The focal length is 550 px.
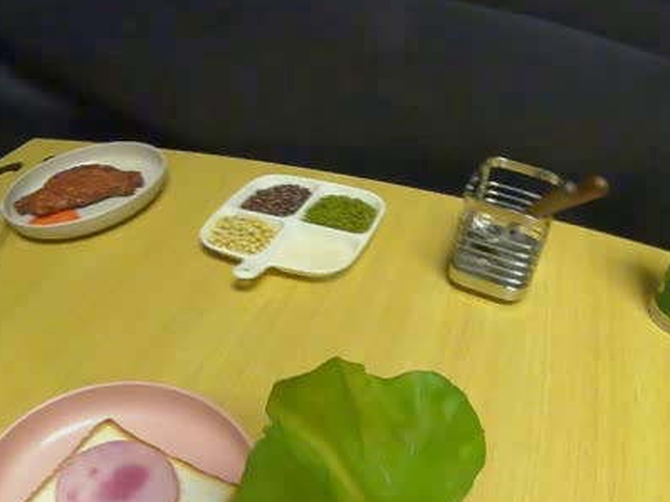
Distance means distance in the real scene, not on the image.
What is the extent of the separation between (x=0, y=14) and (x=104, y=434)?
0.782 meters

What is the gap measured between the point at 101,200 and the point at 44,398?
31.1 cm

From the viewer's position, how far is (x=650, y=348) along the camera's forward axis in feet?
1.401

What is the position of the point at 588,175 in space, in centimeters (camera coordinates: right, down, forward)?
(31.1, -11.9, 63.4)

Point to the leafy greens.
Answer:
(358, 455)

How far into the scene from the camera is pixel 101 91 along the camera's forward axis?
74.8cm

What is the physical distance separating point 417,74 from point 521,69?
12.0 centimetres

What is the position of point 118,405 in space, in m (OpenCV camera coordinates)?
(-0.156, 0.119, 0.356)

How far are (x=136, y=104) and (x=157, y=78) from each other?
0.063m

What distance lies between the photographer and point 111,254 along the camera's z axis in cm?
53.9

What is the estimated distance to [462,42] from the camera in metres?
0.577

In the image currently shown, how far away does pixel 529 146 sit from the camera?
63.6 cm

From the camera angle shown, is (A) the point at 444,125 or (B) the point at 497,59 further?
(A) the point at 444,125

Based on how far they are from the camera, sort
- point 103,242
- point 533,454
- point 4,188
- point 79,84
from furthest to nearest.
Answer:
point 79,84 > point 4,188 > point 103,242 > point 533,454

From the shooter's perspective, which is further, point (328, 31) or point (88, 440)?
point (328, 31)

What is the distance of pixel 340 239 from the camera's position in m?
0.530

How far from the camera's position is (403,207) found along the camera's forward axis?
606mm

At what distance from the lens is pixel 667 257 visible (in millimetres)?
547
